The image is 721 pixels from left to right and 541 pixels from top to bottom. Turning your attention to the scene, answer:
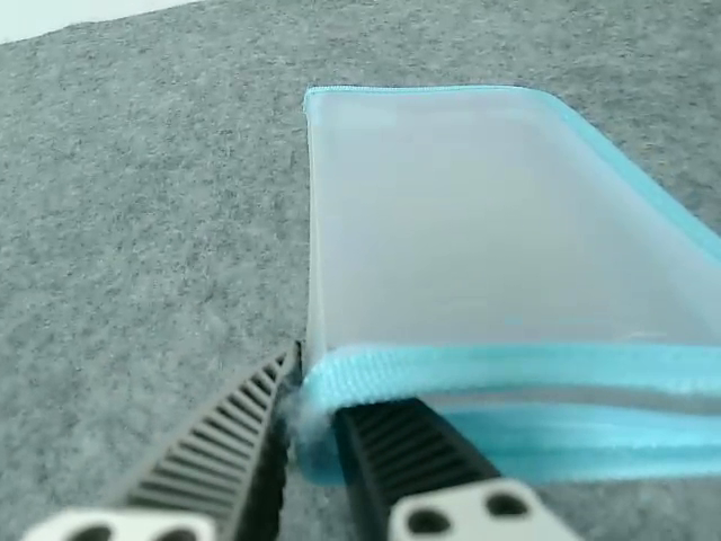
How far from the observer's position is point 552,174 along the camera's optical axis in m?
0.233

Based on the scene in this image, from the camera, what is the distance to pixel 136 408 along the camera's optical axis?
0.659 feet

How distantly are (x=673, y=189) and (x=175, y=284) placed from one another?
231 mm

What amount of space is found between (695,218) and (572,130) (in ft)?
0.226

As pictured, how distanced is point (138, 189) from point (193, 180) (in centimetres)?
3.0

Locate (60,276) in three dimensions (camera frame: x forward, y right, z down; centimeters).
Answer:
(24.3, -14.2, 0.3)

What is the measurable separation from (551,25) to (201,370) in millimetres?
293

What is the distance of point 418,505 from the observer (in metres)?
0.075

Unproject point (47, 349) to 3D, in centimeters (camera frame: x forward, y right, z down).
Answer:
(22.0, -13.5, 3.4)

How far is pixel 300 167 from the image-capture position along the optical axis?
0.884 feet

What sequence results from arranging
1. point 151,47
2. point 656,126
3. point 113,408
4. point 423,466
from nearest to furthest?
point 423,466, point 113,408, point 656,126, point 151,47

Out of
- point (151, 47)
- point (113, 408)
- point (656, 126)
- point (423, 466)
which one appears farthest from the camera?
point (151, 47)

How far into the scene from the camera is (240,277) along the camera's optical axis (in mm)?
232

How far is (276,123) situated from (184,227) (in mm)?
84

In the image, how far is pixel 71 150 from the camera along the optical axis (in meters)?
0.298

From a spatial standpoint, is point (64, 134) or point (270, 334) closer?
point (270, 334)

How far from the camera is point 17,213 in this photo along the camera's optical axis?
271 mm

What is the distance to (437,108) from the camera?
263mm

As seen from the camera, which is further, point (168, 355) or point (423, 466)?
point (168, 355)

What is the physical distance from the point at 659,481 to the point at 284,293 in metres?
0.155

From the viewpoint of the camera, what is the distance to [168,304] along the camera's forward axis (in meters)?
0.227

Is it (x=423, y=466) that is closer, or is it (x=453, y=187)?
(x=423, y=466)

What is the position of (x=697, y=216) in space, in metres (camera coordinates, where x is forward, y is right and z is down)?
(0.218, 0.145, -0.023)
